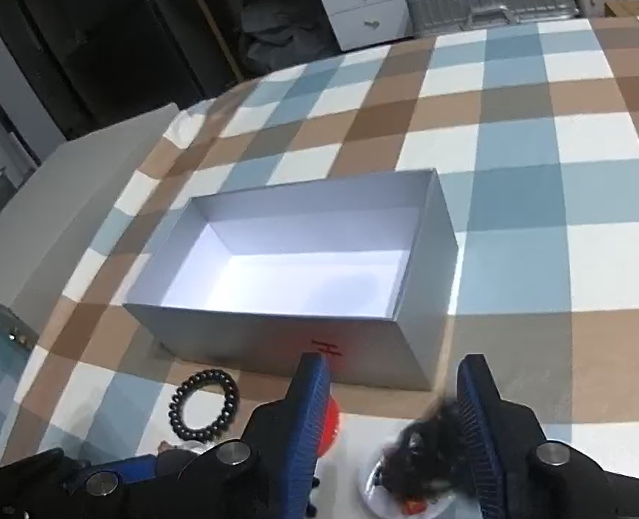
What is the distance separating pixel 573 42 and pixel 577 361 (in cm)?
37.5

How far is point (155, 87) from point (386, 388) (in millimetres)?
2106

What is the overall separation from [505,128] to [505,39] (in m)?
0.193

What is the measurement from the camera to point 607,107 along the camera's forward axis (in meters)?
0.298

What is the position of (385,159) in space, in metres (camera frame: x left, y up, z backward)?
(-0.054, 0.083, -0.366)

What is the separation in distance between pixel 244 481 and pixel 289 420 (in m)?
0.021

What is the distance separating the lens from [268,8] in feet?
5.603

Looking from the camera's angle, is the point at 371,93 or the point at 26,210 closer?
the point at 371,93

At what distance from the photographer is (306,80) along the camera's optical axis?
0.564 metres

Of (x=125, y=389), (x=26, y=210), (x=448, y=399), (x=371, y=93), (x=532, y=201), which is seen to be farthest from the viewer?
(x=26, y=210)

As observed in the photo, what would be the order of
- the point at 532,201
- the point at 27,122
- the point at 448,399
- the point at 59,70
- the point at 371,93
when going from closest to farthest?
the point at 448,399 < the point at 532,201 < the point at 371,93 < the point at 59,70 < the point at 27,122

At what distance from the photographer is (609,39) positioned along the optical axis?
14.41 inches

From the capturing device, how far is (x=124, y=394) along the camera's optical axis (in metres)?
0.308

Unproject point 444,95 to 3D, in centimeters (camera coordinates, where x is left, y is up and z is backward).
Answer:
(-11.6, 15.8, -40.1)

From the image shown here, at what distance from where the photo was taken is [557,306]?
213mm

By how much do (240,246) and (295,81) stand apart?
1.084 feet

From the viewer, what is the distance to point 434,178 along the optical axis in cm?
22.4

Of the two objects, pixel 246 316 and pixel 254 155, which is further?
pixel 254 155

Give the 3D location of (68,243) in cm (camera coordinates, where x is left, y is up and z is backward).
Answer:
(29.4, 1.7, -46.9)

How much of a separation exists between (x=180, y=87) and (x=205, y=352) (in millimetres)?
1921

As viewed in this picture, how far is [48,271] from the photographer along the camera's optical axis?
44.9 cm

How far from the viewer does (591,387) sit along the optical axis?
0.176m

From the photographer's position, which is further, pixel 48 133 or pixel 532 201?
pixel 48 133
